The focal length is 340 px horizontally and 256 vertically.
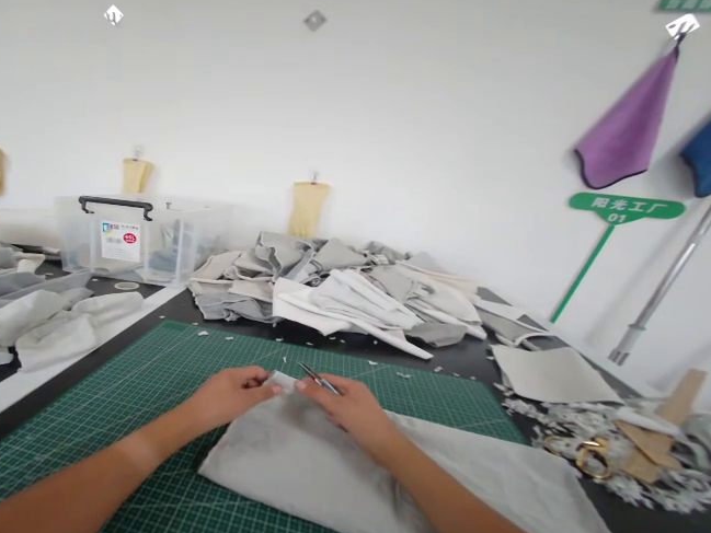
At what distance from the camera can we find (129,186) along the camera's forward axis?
4.221ft

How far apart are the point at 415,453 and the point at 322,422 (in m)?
0.12

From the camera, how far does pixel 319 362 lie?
616 millimetres

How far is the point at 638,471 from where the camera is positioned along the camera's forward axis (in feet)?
1.77

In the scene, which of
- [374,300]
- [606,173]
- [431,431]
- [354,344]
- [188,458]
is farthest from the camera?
[606,173]

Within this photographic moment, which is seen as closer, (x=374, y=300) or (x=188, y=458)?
(x=188, y=458)

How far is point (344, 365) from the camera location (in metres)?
0.63

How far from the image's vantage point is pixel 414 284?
3.115 feet

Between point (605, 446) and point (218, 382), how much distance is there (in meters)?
0.55

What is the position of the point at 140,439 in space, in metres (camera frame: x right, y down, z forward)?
(-0.202, 0.222, 0.280)

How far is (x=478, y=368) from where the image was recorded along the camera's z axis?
2.497ft

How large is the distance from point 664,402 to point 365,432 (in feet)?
2.24

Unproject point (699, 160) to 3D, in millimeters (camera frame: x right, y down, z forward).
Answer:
(994, -432, 1366)

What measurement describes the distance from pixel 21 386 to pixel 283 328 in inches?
18.91

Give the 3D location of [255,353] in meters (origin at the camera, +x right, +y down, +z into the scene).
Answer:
(-0.182, 0.212, 0.591)

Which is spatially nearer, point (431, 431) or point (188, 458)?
point (188, 458)

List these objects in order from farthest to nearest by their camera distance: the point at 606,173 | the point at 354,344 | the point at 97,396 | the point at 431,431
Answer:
the point at 606,173 → the point at 354,344 → the point at 431,431 → the point at 97,396

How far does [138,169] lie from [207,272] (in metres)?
0.80

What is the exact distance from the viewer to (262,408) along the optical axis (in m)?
0.43

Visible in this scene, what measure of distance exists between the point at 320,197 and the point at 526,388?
97.9cm

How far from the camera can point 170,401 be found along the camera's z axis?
41.5 centimetres

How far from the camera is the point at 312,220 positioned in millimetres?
1337

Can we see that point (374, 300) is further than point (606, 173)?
No
